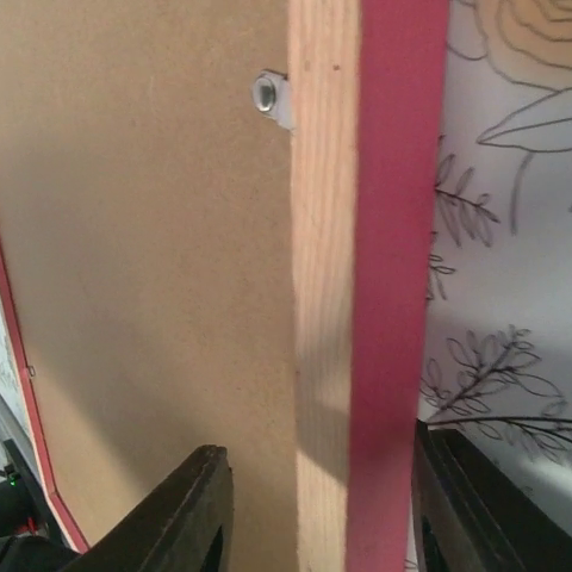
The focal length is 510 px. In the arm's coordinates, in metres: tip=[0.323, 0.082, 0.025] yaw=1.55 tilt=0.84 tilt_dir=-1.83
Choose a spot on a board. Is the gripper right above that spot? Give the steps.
Board: pixel (137, 238)
Spot straight below the gripper: (321, 472)
Offset right in the picture ≈ -0.094 m
Offset up in the picture ≈ 0.032 m
Picture right, in the arm's axes = (cos(yaw), sin(yaw)) = (cos(1.55), sin(1.55)) = (0.021, 1.000)
Picture up, in the arm's axes = (-sin(yaw), cos(yaw)) = (-1.000, 0.021)
Move = offset right × picture right + offset up × picture up = -0.094 × (0.021, 1.000) + 0.032 × (-1.000, 0.021) = (-0.034, -0.093) m
Target = tip + move = (0.323, 0.082) + (-0.034, -0.093) = (0.289, -0.011) m
Length of the move = √((-0.034)² + (-0.093)²) = 0.099 m
Lined up (within 0.02 m)? 0.099 ≥ 0.02, so no
